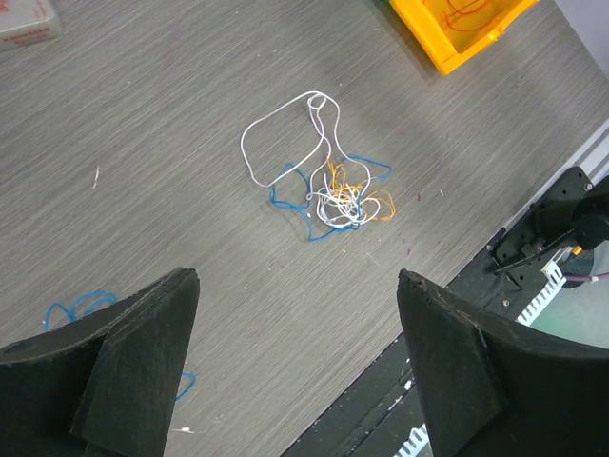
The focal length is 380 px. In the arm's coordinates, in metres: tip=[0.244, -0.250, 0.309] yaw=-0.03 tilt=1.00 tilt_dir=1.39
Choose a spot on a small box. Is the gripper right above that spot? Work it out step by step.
Small box: pixel (29, 21)
Where the gripper would land: (244, 272)
Gap right in the image: about -0.221 m
Gap up in the image: about 0.250 m
Image right, in the arm's axes = (cos(yaw), sin(yaw)) = (cos(-0.03), sin(-0.03)) = (1.000, -0.030)
Image up, in the arm's axes = (-sin(yaw), cos(yaw)) = (0.030, 1.000)
Move = gap right * image right + gap up * image up = -0.221 * (1.000, -0.030) + 0.250 * (0.030, 1.000) = (-0.213, 0.257) m
Goal = tip + move = (0.244, -0.250) + (-0.213, 0.257) = (0.031, 0.007) m
Distance to move = sqrt((-0.213)^2 + 0.257^2) = 0.334 m
Lined up (within 0.02 m)? 0.334 >= 0.02, so no
